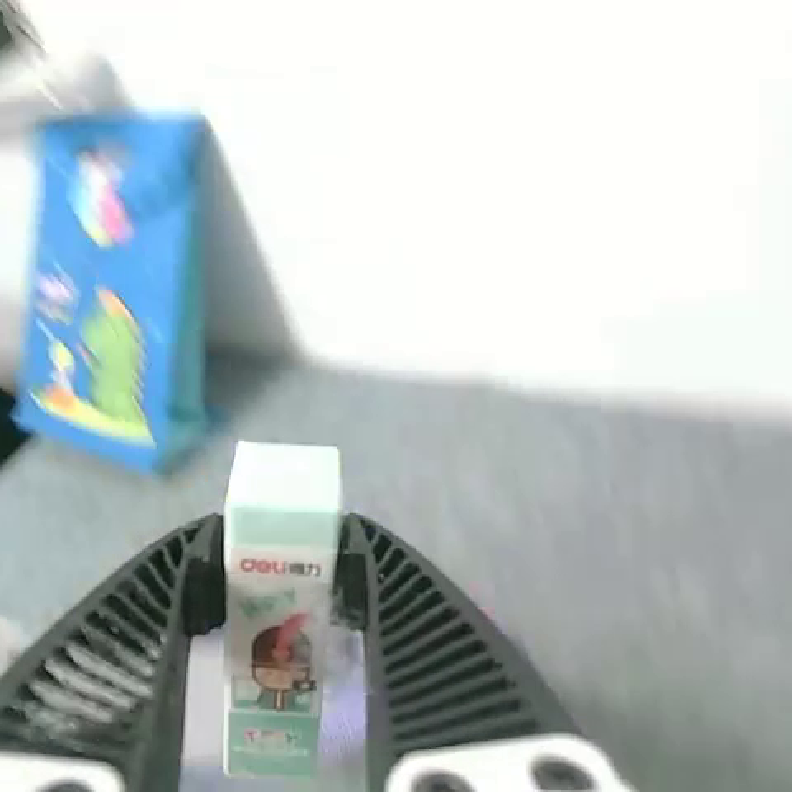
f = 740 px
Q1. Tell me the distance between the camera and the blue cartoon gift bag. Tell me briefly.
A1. Looks like 60.6 cm.

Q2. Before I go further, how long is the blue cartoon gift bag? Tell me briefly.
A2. Around 27.2 cm, longest side.

